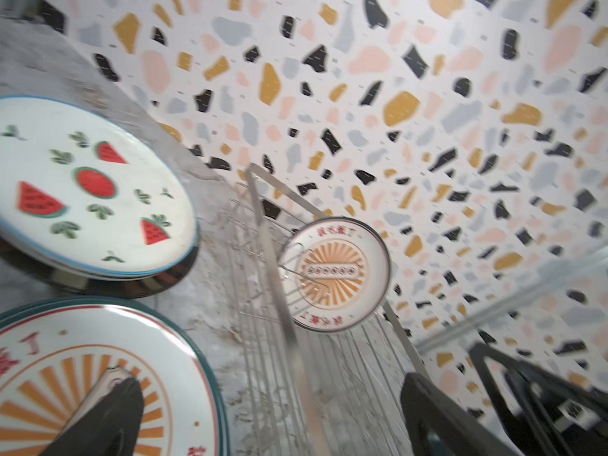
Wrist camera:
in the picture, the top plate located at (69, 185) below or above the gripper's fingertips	Above
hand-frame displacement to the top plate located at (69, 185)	Left 19 centimetres, then up 2 centimetres, then forward 19 centimetres
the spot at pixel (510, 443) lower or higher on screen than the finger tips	Lower
